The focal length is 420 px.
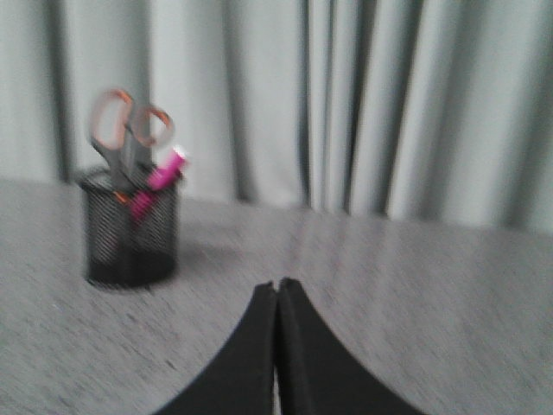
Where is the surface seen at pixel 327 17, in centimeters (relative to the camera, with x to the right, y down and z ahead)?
(6.2, -23.8, 56.0)

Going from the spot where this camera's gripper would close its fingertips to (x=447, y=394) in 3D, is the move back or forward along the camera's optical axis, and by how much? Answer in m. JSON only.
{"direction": "forward", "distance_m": 0.156}

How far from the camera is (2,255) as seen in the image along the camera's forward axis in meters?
0.423

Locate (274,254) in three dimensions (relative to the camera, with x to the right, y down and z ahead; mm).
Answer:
(-6, 62, 466)

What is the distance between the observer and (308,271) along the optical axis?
0.428m

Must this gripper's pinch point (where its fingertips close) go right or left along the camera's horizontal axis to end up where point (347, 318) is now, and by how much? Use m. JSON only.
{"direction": "right", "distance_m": 0.056}

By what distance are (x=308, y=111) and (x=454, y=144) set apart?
215 mm

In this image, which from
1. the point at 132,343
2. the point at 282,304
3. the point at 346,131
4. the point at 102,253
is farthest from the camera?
the point at 346,131

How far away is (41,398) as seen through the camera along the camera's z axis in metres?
0.249

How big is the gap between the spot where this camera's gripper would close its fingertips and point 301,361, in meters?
0.043

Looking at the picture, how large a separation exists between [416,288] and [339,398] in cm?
37.3

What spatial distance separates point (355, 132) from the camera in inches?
24.58

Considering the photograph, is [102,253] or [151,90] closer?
[102,253]

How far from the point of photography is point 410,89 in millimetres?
580

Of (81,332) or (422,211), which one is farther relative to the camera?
(422,211)

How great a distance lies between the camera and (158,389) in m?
0.260

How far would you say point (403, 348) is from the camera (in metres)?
0.318

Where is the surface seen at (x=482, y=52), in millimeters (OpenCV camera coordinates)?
(268, -193, 565)

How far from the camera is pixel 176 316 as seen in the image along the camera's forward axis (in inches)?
13.26

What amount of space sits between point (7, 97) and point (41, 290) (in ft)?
1.326

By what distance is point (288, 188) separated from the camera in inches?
26.01

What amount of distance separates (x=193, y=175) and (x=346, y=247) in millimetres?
266

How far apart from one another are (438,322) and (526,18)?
41.1 cm

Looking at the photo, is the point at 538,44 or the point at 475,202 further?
the point at 475,202

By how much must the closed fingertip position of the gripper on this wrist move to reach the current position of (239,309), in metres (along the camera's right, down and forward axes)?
(-0.034, 0.060, 0.234)

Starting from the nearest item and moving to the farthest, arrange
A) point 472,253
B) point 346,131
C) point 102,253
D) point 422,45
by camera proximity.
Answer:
point 102,253, point 472,253, point 422,45, point 346,131

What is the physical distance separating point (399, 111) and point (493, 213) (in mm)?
199
